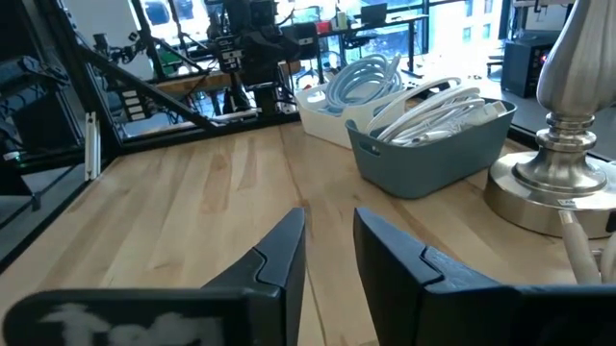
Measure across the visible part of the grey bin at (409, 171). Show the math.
True span ≈ 19.1 cm
Edges: (356, 162), (502, 144)
Apparent span = sqrt((502 - 356)^2 + (162 - 144)^2) = 147 px
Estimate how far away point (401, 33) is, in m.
4.323
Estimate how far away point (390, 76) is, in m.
0.552
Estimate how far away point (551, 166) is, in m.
0.311
